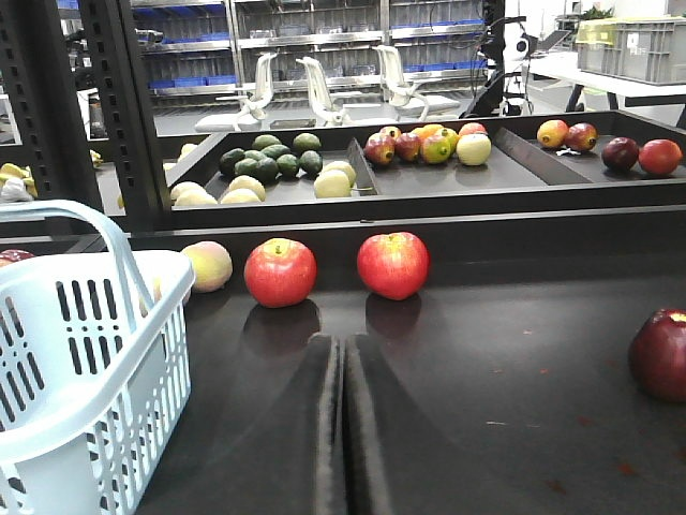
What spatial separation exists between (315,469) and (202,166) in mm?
1286

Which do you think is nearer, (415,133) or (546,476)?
(546,476)

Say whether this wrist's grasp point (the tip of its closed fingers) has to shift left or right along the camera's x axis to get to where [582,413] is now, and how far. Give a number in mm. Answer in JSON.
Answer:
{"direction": "right", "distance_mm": 225}

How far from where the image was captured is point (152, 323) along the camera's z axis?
0.411 m

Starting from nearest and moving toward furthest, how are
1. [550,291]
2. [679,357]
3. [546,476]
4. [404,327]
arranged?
[546,476], [679,357], [404,327], [550,291]

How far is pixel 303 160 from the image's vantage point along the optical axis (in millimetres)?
1314

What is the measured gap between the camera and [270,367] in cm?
59.8

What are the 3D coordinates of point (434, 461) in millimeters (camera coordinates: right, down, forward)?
(13, 29, 71)

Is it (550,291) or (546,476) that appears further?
(550,291)

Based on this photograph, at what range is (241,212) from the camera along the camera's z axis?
912 millimetres

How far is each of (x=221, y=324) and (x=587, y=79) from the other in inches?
80.61

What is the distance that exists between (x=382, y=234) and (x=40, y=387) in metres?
0.479

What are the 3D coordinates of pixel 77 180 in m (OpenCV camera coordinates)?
(-0.423, -0.100, 0.860)

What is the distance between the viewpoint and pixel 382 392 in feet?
0.296

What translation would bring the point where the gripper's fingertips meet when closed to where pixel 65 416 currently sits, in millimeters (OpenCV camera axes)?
(-158, 70, 187)

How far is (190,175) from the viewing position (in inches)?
47.55

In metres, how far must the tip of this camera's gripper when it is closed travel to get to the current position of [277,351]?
0.524

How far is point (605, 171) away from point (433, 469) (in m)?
1.293

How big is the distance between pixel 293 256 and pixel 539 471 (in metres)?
0.384

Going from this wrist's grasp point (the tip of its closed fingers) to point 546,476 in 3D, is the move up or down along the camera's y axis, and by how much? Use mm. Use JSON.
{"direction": "down", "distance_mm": 160}

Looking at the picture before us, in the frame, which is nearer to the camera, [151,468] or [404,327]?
[151,468]

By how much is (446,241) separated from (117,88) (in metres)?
0.535

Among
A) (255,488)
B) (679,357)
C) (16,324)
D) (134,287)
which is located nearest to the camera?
(255,488)

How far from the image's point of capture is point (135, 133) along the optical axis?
800mm

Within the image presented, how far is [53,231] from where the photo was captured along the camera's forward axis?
0.859 meters

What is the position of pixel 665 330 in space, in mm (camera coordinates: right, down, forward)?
(296, 81, 487)

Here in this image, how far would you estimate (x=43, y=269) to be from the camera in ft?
1.762
